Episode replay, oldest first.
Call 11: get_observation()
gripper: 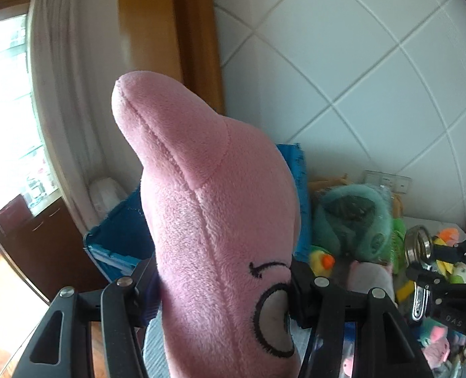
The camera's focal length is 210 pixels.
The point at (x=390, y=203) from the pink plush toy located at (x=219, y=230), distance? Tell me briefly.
665 millimetres
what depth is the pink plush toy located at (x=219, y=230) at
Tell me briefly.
Approximately 83 millimetres.
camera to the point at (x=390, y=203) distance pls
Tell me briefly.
Its depth is about 512 millimetres.
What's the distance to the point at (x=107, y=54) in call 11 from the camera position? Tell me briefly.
The depth is 850 millimetres.
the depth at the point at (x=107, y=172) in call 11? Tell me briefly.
I'd estimate 1294 millimetres.
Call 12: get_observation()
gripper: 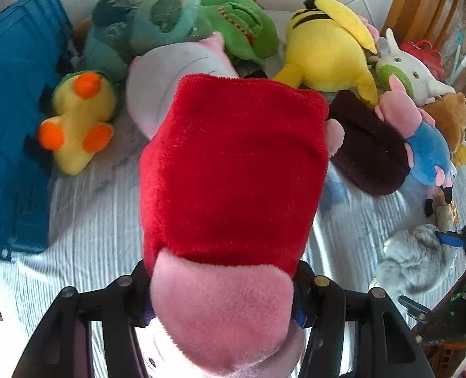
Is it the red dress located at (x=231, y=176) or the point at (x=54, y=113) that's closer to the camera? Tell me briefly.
It's the red dress located at (x=231, y=176).
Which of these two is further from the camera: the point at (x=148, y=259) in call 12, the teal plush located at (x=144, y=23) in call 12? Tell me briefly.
The teal plush located at (x=144, y=23) in call 12 is further away.
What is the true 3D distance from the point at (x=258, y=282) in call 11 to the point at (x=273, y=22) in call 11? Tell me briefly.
Somewhere around 845 millimetres.
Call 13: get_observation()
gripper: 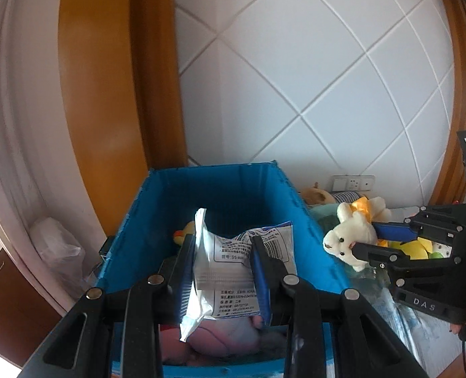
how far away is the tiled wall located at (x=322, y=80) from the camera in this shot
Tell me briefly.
About 630 millimetres from the camera.
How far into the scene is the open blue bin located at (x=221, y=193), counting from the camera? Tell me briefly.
Looks like 676 millimetres.
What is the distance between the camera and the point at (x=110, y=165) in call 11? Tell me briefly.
That's 1291 millimetres.
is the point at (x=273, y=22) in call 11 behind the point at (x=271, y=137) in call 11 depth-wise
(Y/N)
N
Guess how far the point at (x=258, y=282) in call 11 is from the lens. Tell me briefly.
It's 77 millimetres away.
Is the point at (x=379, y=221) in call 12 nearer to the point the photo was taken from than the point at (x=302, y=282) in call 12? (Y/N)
N
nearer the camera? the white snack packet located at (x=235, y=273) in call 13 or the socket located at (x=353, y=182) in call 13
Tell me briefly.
The white snack packet is in front.
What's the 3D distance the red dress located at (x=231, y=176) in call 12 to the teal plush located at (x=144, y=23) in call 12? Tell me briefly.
~287 millimetres
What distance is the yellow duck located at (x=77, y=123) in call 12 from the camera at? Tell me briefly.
Depth: 223 millimetres.
